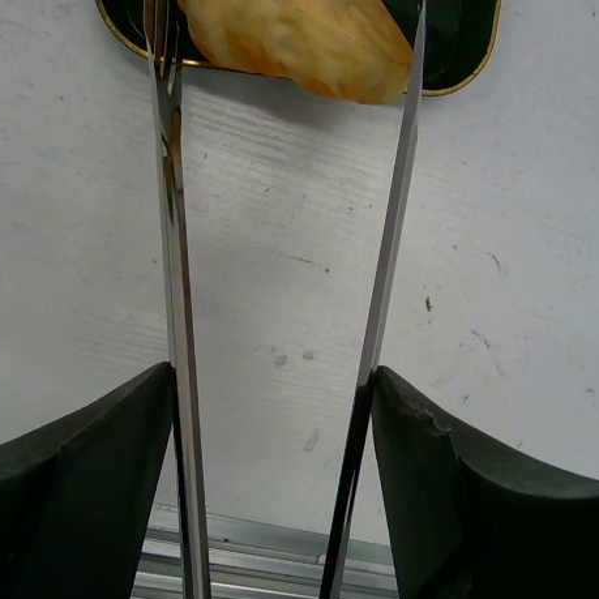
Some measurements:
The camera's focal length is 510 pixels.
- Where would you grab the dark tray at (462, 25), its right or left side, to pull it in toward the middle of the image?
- Left.
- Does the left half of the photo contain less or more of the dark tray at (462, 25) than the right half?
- Less.
